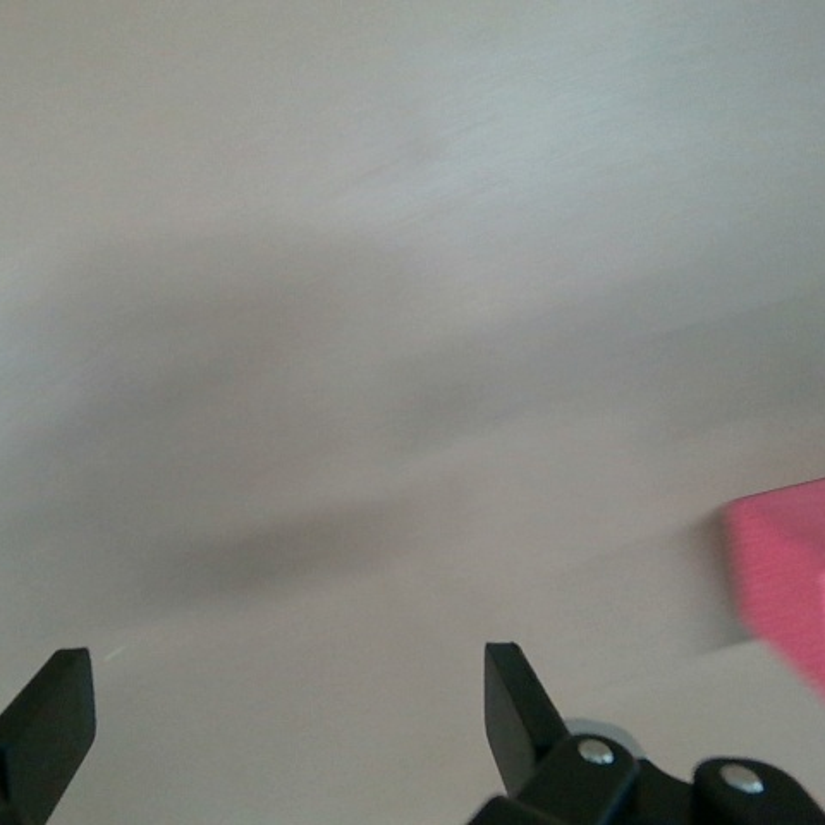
**Question:** How far is the bright pink-red block from where the fingertips are?
Options: 19.6 centimetres | 11.2 centimetres
**Answer:** 19.6 centimetres

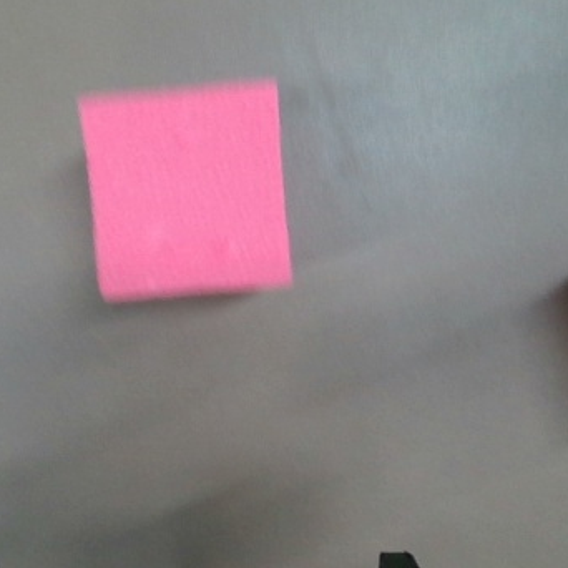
**Question:** How far is the bright pink-red block at (186,183) from where the fingertips are?
Options: 10.8 centimetres | 15.3 centimetres
**Answer:** 10.8 centimetres

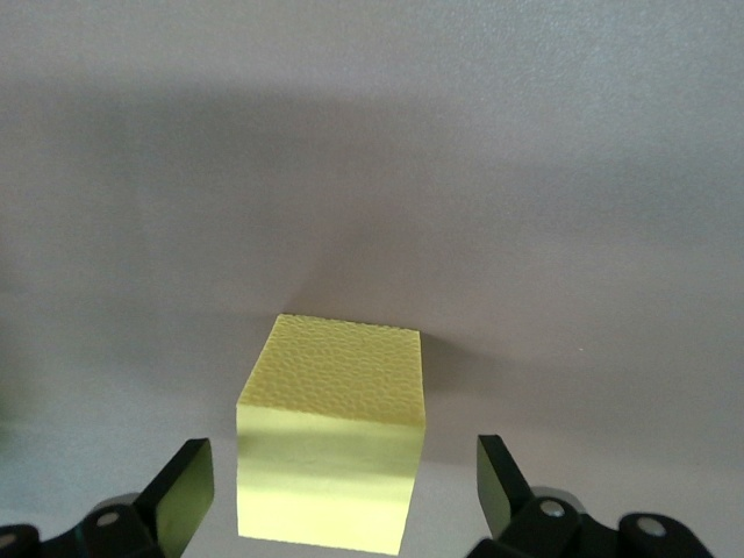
**Question:** How far is the yellow block from where the fingertips are?
Options: 7.9 centimetres | 3.5 centimetres | 11.9 centimetres | 5.2 centimetres
**Answer:** 3.5 centimetres

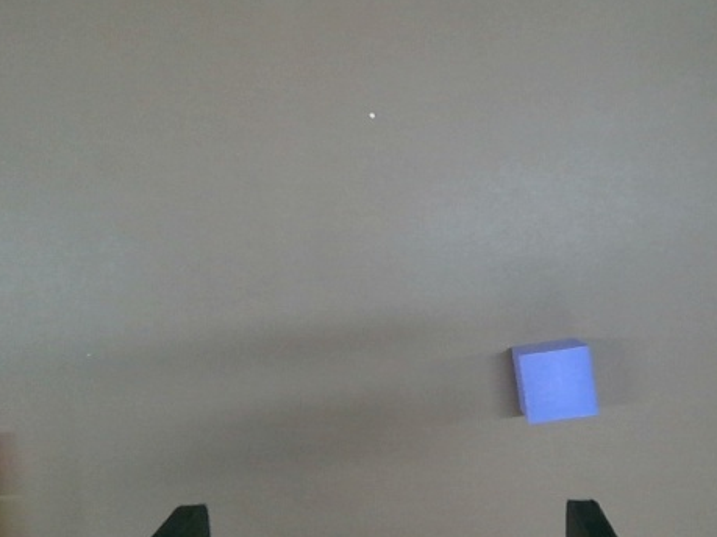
**Question:** How far is the purple cube from where the fingertips are?
Options: 10.5 centimetres | 5.6 centimetres | 36.7 centimetres | 19.7 centimetres
**Answer:** 36.7 centimetres

